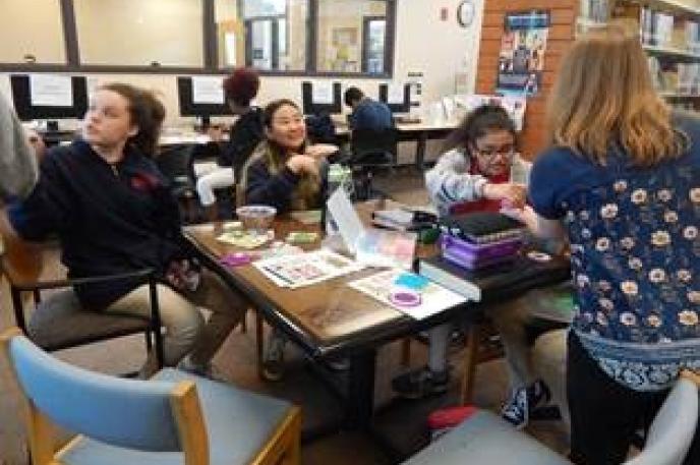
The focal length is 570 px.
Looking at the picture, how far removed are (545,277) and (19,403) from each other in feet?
6.00

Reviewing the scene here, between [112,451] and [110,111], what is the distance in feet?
3.52

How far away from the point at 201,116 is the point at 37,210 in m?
3.31

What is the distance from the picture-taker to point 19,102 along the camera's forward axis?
13.1ft

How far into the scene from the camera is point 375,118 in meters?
4.76

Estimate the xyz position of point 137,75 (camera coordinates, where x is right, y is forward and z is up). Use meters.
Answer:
(-1.79, 4.76, 1.32)

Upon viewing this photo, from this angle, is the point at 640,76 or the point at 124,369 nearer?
the point at 640,76

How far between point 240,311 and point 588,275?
1.19m

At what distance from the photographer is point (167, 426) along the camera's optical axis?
2.82ft

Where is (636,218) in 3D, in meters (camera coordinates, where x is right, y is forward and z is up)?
(0.54, 1.07, 0.03)

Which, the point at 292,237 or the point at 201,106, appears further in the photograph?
the point at 201,106

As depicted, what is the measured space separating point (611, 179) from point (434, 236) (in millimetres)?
710

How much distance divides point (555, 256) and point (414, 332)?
62 centimetres

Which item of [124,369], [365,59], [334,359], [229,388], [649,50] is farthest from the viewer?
[365,59]

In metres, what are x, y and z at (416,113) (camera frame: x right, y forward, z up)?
(0.78, 6.64, 1.40)

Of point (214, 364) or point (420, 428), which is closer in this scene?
point (420, 428)

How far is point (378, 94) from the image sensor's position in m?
6.28

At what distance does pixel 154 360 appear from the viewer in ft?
5.82

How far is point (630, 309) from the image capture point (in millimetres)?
1087

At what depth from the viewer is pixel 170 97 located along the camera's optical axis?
16.2 feet

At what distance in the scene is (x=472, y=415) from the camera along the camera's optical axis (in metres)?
1.32

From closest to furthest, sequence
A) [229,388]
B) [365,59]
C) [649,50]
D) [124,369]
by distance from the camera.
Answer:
[229,388] < [124,369] < [649,50] < [365,59]

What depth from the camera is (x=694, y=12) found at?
5.10m
